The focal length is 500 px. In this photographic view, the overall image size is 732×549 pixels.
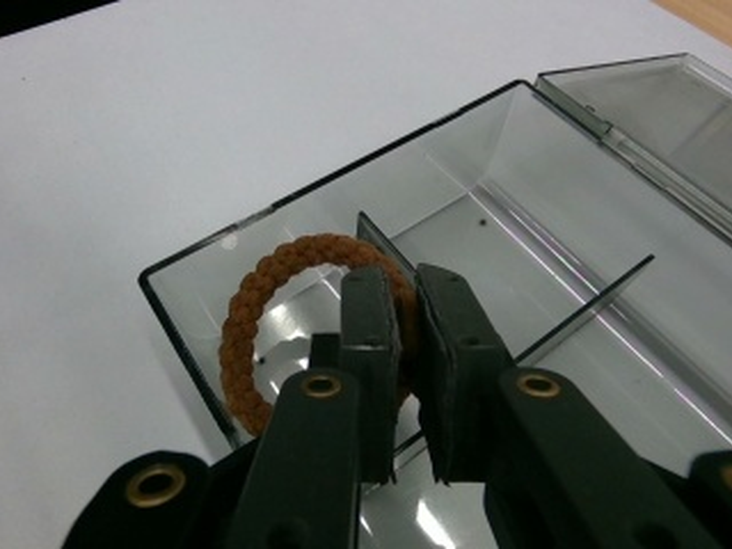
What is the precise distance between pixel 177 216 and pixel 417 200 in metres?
0.09

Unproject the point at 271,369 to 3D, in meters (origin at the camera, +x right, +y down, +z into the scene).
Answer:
(-0.028, 0.028, 0.146)

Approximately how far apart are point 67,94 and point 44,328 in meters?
0.11

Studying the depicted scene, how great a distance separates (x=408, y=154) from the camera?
0.14m

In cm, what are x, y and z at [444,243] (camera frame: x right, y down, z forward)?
(2.7, -1.1, 17.1)

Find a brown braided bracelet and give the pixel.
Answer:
(245, 319)

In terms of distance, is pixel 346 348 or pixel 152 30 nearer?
pixel 346 348

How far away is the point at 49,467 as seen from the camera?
130mm

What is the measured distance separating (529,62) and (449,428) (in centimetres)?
20.2

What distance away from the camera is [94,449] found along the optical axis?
13.3cm

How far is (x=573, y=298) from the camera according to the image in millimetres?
160

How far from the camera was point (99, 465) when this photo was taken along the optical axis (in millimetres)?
131

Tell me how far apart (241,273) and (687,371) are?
0.429ft

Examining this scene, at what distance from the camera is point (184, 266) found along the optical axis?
11.4 centimetres

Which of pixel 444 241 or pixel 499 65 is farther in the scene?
pixel 499 65

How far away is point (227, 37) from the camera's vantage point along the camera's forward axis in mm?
231

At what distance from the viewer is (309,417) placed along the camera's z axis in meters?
0.06

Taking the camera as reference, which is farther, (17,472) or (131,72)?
(131,72)
